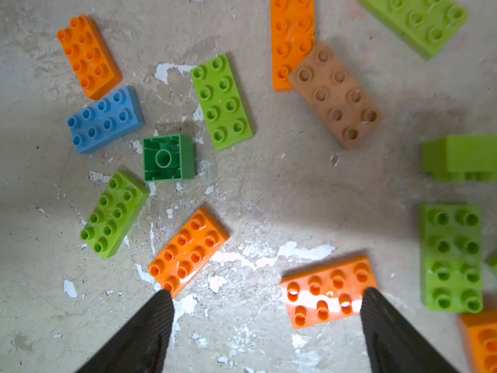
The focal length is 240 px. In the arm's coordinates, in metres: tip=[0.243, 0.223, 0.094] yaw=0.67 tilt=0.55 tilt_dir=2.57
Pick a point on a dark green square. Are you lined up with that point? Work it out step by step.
Dark green square: at (167, 157)
Where the gripper would land: (288, 245)
Error right in the image ≈ -0.092 m
Error up in the image ≈ 0.063 m
Image right, in the arm's axes = (cos(yaw), sin(yaw)) = (cos(0.67), sin(0.67)) = (0.784, 0.621)
Image up, in the arm's axes = (-sin(yaw), cos(yaw)) = (-0.621, 0.784)
Move = error right × image right + error up × image up = -0.092 × (0.784, 0.621) + 0.063 × (-0.621, 0.784) = (-0.111, -0.008) m
New position = tip + move = (0.243, 0.223) + (-0.111, -0.008) = (0.132, 0.215) m
Length of the move = √((-0.111)² + (-0.008)²) = 0.111 m
Lined up (within 0.02 m)? 0.111 ≥ 0.02, so no
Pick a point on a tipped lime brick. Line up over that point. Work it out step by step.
Tipped lime brick: at (466, 155)
Where the gripper would land: (288, 245)
Error right in the image ≈ 0.102 m
Error up in the image ≈ 0.060 m
Image right, in the arm's axes = (cos(yaw), sin(yaw)) = (cos(0.67), sin(0.67)) = (0.784, 0.621)
Image up, in the arm's axes = (-sin(yaw), cos(yaw)) = (-0.621, 0.784)
Move = error right × image right + error up × image up = 0.102 × (0.784, 0.621) + 0.060 × (-0.621, 0.784) = (0.043, 0.110) m
New position = tip + move = (0.243, 0.223) + (0.043, 0.110) = (0.286, 0.333) m
Length of the move = √(0.043² + 0.110²) = 0.118 m
Already lined up (within 0.02 m)? 0.118 ≥ 0.02, so no
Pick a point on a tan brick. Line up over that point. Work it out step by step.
Tan brick: at (334, 94)
Where the gripper would land: (288, 245)
Error right in the image ≈ 0.033 m
Error up in the image ≈ 0.099 m
Image right, in the arm's axes = (cos(yaw), sin(yaw)) = (cos(0.67), sin(0.67)) = (0.784, 0.621)
Image up, in the arm's axes = (-sin(yaw), cos(yaw)) = (-0.621, 0.784)
Move = error right × image right + error up × image up = 0.033 × (0.784, 0.621) + 0.099 × (-0.621, 0.784) = (-0.036, 0.098) m
New position = tip + move = (0.243, 0.223) + (-0.036, 0.098) = (0.207, 0.321) m
Length of the move = √((-0.036)² + 0.098²) = 0.104 m
Already lined up (within 0.02 m)? 0.104 ≥ 0.02, so no
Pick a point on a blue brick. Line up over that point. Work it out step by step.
Blue brick: at (107, 121)
Where the gripper would land: (288, 245)
Error right in the image ≈ -0.147 m
Error up in the image ≈ 0.091 m
Image right, in the arm's axes = (cos(yaw), sin(yaw)) = (cos(0.67), sin(0.67)) = (0.784, 0.621)
Image up, in the arm's axes = (-sin(yaw), cos(yaw)) = (-0.621, 0.784)
Move = error right × image right + error up × image up = -0.147 × (0.784, 0.621) + 0.091 × (-0.621, 0.784) = (-0.172, -0.020) m
New position = tip + move = (0.243, 0.223) + (-0.172, -0.020) = (0.071, 0.203) m
Length of the move = √((-0.172)² + (-0.020)²) = 0.173 m
Already lined up (within 0.02 m)? 0.173 ≥ 0.02, so no
